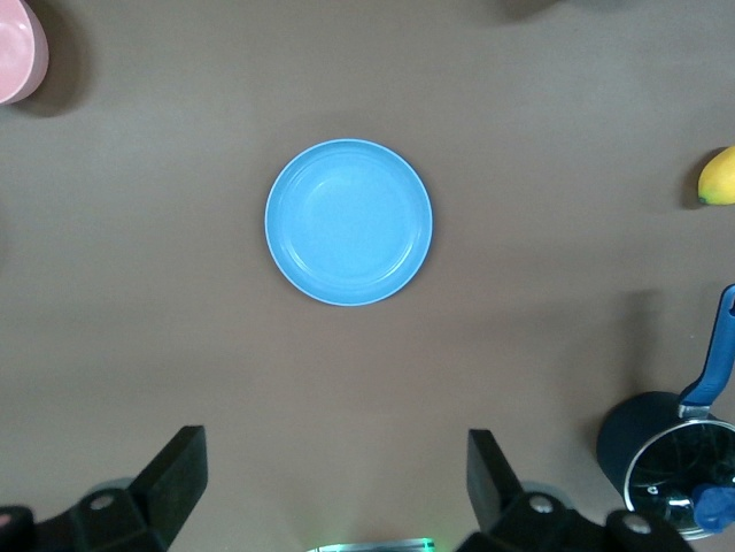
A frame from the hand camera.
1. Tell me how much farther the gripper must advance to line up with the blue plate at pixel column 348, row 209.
around 39.4 centimetres
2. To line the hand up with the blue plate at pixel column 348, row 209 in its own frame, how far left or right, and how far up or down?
left by 1.2 centimetres, up by 9.8 centimetres
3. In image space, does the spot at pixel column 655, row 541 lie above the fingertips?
no
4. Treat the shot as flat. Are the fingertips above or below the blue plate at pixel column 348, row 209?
below
